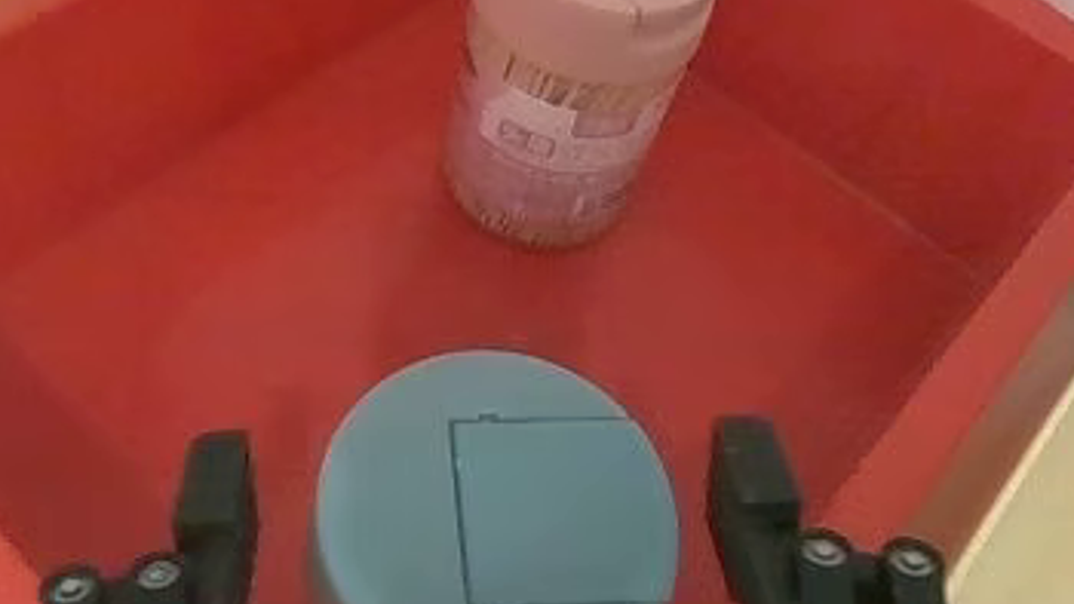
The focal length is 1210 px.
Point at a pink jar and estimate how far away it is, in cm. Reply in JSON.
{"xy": [575, 56], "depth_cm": 23.5}
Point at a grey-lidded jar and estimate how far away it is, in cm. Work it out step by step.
Location: (495, 531)
Endpoints: (314, 533), (679, 533)
Size in pixels = 679 − 314 = 365 px
Actual size ≈ 4.9 cm
Depth = focal length × actual size ÷ size in pixels = 1210 × 4.9 ÷ 365 = 16.2 cm
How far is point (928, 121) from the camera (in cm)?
28.8
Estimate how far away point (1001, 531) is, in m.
0.260
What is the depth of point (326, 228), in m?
0.284
